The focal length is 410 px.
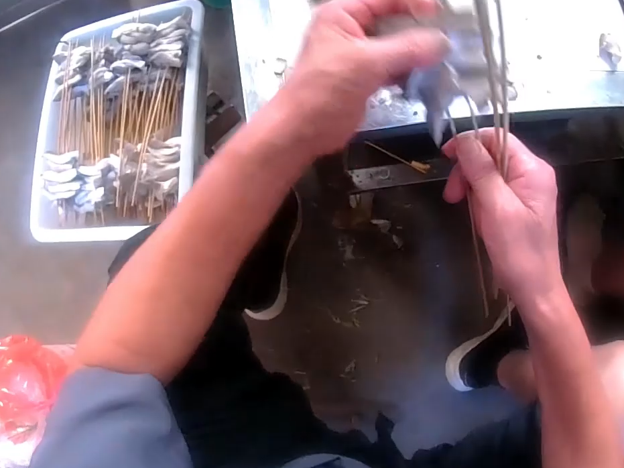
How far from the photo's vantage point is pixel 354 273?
0.800m

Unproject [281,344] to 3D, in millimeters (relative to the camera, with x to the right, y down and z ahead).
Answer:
(-59, 219, 795)

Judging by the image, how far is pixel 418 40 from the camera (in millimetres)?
221

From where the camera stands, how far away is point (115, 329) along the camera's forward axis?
9.89 inches

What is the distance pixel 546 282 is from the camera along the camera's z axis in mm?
235

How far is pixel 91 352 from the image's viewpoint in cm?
25.3

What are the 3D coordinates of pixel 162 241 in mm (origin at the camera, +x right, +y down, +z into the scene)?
(-97, 5, 256)

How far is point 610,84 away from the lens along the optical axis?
0.301 metres

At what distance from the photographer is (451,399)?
720mm

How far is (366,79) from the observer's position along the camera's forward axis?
0.709 feet

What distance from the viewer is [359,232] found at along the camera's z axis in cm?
80.5

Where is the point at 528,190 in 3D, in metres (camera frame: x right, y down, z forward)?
(0.142, -0.029, 0.241)

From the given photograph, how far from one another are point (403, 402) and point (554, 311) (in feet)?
1.891
